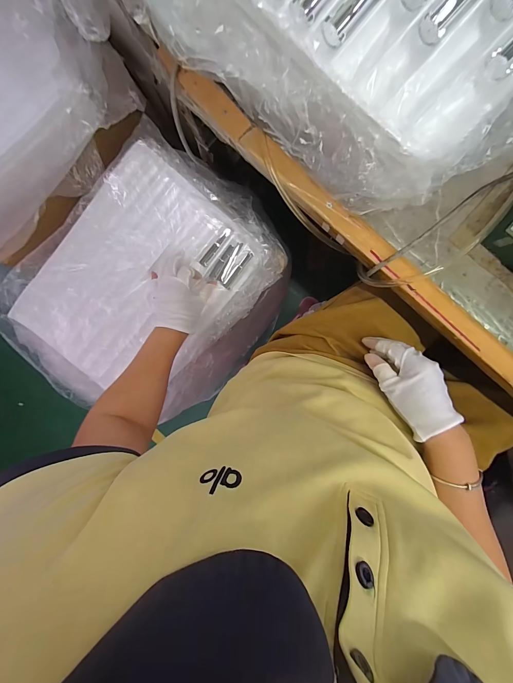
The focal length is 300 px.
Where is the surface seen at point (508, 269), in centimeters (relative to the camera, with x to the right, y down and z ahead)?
(30.0, -8.6, 36.0)

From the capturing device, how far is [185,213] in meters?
0.556

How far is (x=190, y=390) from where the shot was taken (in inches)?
26.33

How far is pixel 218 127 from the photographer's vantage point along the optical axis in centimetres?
36.4

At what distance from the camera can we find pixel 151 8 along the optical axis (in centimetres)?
25.0

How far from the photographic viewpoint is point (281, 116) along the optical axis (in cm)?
26.6

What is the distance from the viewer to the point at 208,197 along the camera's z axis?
54.1 centimetres

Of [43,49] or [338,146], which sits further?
[43,49]

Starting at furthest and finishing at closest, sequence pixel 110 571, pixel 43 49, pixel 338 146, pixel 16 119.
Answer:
1. pixel 16 119
2. pixel 43 49
3. pixel 338 146
4. pixel 110 571

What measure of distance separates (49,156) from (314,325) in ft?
1.655

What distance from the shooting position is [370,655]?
14.8 centimetres

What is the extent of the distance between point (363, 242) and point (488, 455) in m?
0.397

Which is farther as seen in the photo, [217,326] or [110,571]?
[217,326]

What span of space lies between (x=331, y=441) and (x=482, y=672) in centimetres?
13.8

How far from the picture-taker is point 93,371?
0.611 m

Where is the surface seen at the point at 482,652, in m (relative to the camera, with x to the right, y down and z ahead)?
(0.120, 0.166, 0.161)

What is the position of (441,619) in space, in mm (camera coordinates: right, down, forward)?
(104, 156, 170)

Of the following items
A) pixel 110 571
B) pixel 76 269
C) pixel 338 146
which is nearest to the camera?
pixel 110 571

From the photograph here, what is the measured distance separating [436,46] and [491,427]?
1.590ft

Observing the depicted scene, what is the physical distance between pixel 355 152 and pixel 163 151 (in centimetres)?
40.8

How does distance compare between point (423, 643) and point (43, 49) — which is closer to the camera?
point (423, 643)

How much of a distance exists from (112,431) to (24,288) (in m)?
0.404

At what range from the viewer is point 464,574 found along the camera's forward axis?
0.609 feet
